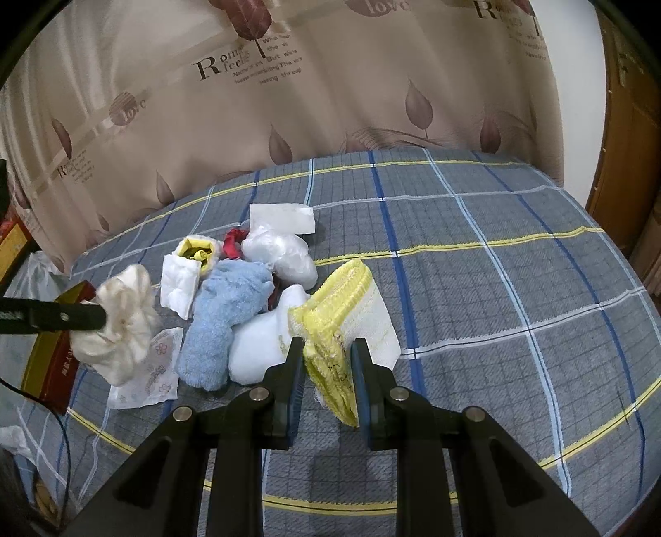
(1) Is it more than 17 inches from the camera to the point at (471,301)?
A) No B) Yes
Solution: A) No
(2) Looking at this photo, what's the depth of the point at (436,163)?
A) 14.7 inches B) 29.9 inches
Solution: A) 14.7 inches
(3) the depth at the point at (149,100)?
A) 12.0 inches B) 18.8 inches
Solution: A) 12.0 inches
(4) How much extra distance from the camera does the point at (497,387) have compared with the point at (334,324)?
A) 0.2 inches B) 0.4 inches C) 0.9 inches
Solution: C) 0.9 inches
(5) hey which is further back, the point at (336,236) or the point at (323,127)
A) the point at (323,127) B) the point at (336,236)
Solution: A) the point at (323,127)
(6) Checking: how far is the point at (471,301) from the point at (334,324)?
A) 3.6 inches B) 8.7 inches C) 2.3 inches D) 5.6 inches
Solution: D) 5.6 inches
